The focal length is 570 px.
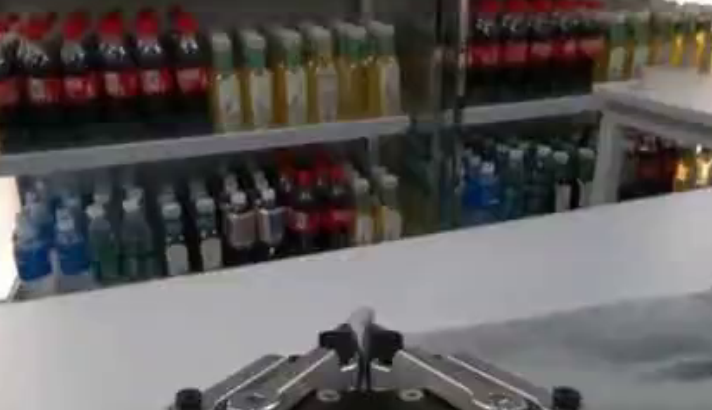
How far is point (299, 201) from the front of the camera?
1298mm

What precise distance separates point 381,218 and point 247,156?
0.378 m

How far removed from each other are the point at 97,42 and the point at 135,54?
3.05 inches

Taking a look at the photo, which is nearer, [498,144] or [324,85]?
[324,85]

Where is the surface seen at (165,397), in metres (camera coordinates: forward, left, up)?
(0.331, 0.113, -0.113)

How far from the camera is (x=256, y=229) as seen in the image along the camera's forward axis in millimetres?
1282

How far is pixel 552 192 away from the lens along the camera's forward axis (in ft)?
5.021

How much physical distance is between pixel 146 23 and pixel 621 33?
1.155 meters

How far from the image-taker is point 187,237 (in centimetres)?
127.1

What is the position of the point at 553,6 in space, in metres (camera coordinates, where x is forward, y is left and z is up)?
(1.468, -0.500, 0.505)

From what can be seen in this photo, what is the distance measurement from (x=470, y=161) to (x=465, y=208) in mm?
133

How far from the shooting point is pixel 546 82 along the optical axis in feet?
4.772

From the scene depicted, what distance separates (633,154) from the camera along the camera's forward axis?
5.170ft

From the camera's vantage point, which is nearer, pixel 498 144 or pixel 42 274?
pixel 42 274

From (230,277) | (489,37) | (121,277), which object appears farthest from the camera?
(489,37)

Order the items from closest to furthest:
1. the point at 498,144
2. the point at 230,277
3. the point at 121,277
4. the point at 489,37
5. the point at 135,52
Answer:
the point at 230,277 < the point at 135,52 < the point at 121,277 < the point at 489,37 < the point at 498,144

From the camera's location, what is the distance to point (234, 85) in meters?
1.183

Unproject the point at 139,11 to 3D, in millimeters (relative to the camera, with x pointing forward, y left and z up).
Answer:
(1291, 505, 450)

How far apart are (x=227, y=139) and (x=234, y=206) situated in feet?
0.514

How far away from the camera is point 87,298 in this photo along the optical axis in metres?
0.433

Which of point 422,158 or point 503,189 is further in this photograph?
point 503,189

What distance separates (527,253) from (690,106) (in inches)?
30.00

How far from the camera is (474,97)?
1.395 m
